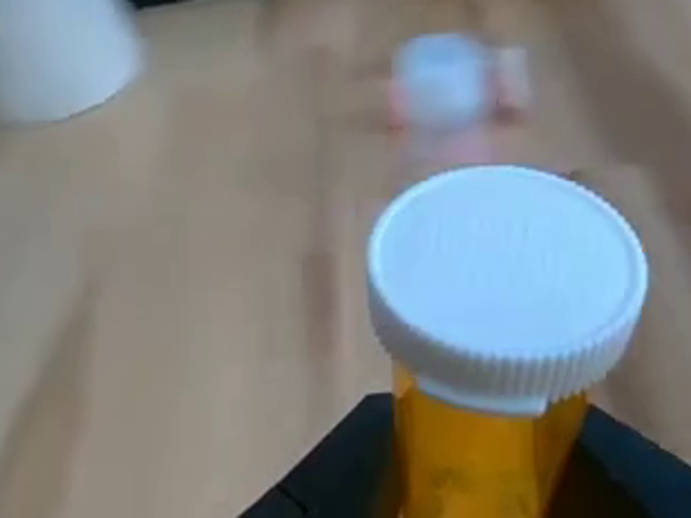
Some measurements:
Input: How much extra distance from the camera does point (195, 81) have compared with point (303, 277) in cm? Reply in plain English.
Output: Around 12.2 cm, I think.
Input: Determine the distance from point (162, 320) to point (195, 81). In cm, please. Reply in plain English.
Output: I get 17.5 cm.
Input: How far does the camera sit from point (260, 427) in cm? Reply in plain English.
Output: It's 25.0 cm away.
